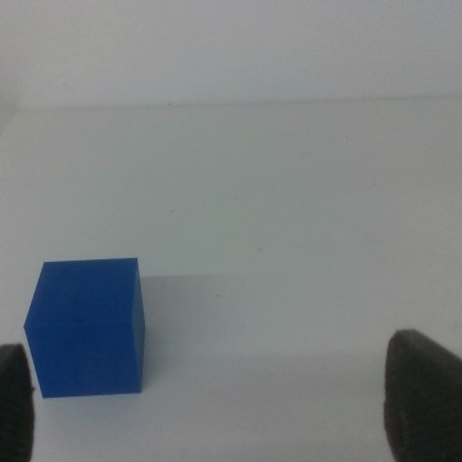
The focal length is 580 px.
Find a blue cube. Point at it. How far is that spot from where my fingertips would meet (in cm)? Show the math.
Where the fingertips would meet: pixel (213, 381), depth ≈ 11.9 cm
Blue cube: pixel (86, 326), depth ≈ 26.8 cm
Ahead = object depth − fingertip depth = 26.8 − 11.9 = 14.9 cm
Right of the fingertips ≈ -5.4 cm
Down from the fingertips ≈ 1.3 cm
Total distance = √(ahead² + right² + down²) = √(14.9² + (-5.4)² + 1.3²) = 15.9 cm
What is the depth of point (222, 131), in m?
0.559
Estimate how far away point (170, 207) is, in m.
0.447
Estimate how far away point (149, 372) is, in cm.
31.0
